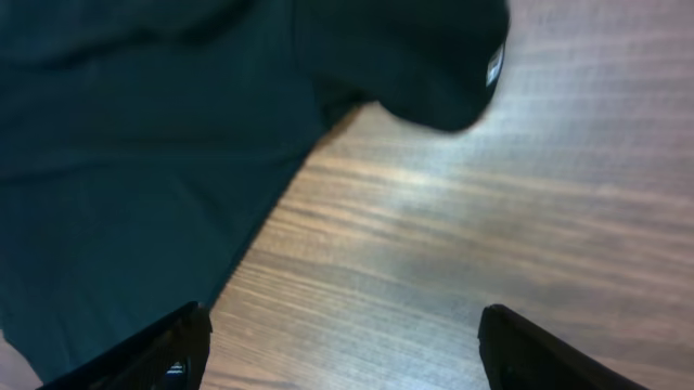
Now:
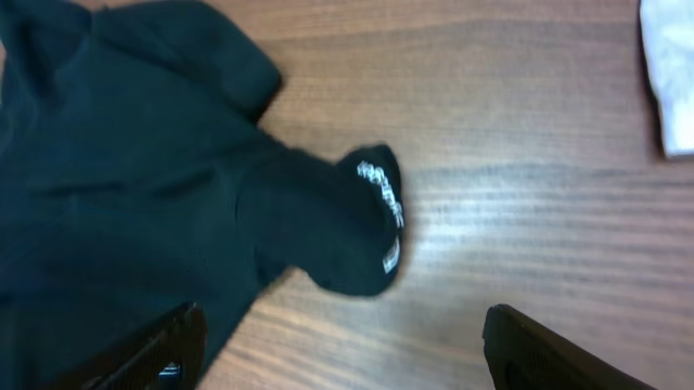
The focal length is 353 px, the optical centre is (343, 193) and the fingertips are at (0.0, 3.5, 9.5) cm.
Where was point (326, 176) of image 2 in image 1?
out of view
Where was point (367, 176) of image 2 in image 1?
out of view
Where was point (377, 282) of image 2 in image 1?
[466, 111]
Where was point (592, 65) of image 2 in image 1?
out of view
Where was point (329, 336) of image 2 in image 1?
[403, 183]
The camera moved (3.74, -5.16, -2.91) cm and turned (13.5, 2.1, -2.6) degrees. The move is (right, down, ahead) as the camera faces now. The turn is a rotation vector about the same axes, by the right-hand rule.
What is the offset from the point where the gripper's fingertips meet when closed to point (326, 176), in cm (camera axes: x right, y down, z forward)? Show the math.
Match in image 1: out of view, so can't triangulate
Estimated depth: about 22.0 cm
Right of the camera = (x - centre x) * depth / focal length = (326 - 343) * 22.0 / 353 = -1.1 cm
Down from the camera = (y - centre y) * depth / focal length = (176 - 193) * 22.0 / 353 = -1.1 cm
From the fingertips = (right, down, depth) - fingertips = (-1.1, -1.1, 22.0) - (0.0, 3.5, 9.5) = (-1.1, -4.6, 12.5) cm
Between the fingers? no
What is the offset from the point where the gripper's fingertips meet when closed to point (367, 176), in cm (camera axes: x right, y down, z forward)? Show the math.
Match in image 1: out of view, so can't triangulate
Estimated depth: about 22.1 cm
Right of the camera = (x - centre x) * depth / focal length = (367 - 343) * 22.1 / 353 = 1.5 cm
Down from the camera = (y - centre y) * depth / focal length = (176 - 193) * 22.1 / 353 = -1.1 cm
From the fingertips = (right, down, depth) - fingertips = (1.5, -1.1, 22.1) - (0.0, 3.5, 9.5) = (1.5, -4.6, 12.6) cm
Between the fingers? no
